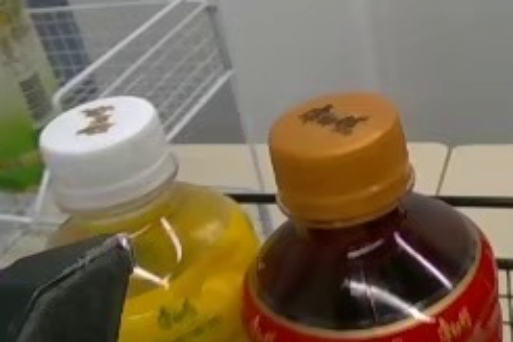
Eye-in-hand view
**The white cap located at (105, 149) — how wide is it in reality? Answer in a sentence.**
A gripper closing on the white cap located at (105, 149) needs an opening of about 3 cm.

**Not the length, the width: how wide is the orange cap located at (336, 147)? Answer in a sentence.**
A gripper closing on the orange cap located at (336, 147) needs an opening of about 3 cm.

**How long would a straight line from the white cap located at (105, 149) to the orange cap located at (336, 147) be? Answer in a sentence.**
Going straight from the white cap located at (105, 149) to the orange cap located at (336, 147) covers 6 cm.

